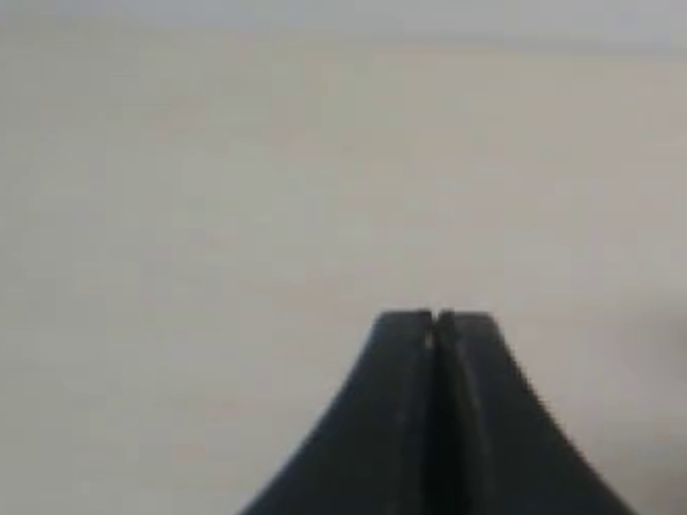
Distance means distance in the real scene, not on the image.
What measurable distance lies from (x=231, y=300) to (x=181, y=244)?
0.052 m

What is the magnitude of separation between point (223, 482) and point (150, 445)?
3.4 centimetres

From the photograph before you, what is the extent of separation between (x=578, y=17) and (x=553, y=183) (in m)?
0.172

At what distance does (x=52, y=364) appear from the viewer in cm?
43.8

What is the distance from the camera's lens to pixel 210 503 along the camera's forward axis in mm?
378

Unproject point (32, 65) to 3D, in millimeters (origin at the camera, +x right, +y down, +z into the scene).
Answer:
(-198, -123, 665)

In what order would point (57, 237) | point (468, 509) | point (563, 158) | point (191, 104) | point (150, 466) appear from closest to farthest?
point (468, 509) < point (150, 466) < point (57, 237) < point (563, 158) < point (191, 104)

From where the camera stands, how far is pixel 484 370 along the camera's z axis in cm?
10.1

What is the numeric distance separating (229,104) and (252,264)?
0.163m

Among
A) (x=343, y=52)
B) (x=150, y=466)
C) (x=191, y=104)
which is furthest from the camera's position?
(x=343, y=52)

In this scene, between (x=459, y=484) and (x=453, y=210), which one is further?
(x=453, y=210)

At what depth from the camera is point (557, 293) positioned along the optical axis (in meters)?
0.464

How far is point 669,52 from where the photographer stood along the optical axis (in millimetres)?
661

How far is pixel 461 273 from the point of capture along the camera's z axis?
1.570ft

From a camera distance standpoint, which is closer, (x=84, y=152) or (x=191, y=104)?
(x=84, y=152)

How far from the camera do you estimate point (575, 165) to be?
0.555 metres

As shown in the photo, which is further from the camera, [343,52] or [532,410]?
[343,52]

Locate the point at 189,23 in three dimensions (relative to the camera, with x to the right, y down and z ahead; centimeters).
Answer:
(-10.6, -16.0, 69.9)

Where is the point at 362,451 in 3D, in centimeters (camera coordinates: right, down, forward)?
(0.2, 1.6, 8.8)

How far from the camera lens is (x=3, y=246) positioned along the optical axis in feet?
1.658

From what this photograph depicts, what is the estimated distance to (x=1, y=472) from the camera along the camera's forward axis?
15.50 inches

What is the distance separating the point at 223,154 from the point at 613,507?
0.503 m

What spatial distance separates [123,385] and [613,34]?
40.4 centimetres
